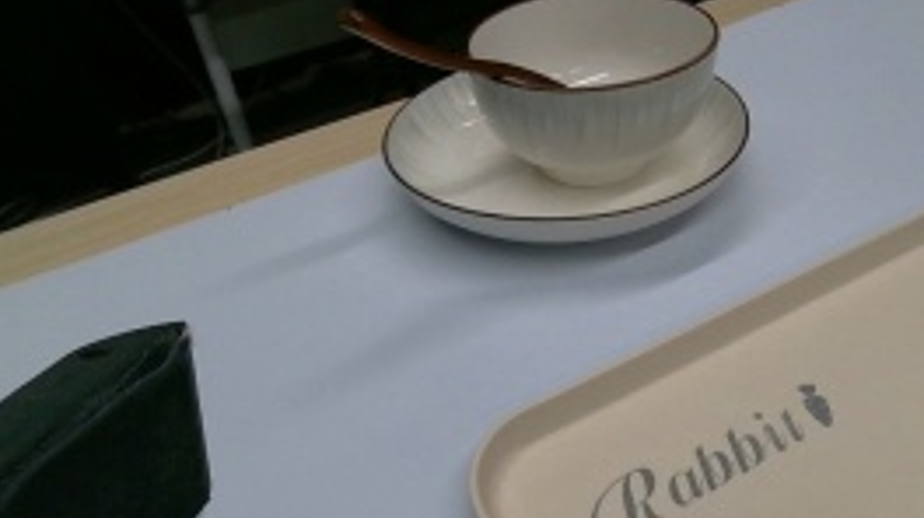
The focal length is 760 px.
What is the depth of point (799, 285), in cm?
30.3
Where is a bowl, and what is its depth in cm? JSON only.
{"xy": [617, 40], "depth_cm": 38.9}
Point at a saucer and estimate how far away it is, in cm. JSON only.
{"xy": [470, 180], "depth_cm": 39.1}
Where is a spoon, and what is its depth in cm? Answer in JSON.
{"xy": [516, 71], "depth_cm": 32.6}
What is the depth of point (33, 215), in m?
1.665
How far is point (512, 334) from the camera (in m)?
0.313
